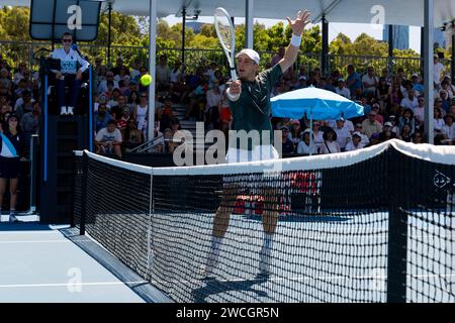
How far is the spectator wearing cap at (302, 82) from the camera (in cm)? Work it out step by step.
Opposite edges: (302, 75), (302, 88)
Real size ≈ 29.9 cm
Apparent size = 88 − 75 = 13 px
Focal length ≈ 830 px
Distance from the camera = focal length × real size ÷ apparent size = 830 × 29.9 ÷ 13 = 1909.0 cm
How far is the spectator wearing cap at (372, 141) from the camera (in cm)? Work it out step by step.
Opposite edges: (366, 145), (379, 141)
Real size ≈ 29.1 cm
Apparent size = √((379 − 366)² + (145 − 141)²) = 14 px
Distance from the camera = focal length × real size ÷ apparent size = 830 × 29.1 ÷ 14 = 1725.2 cm
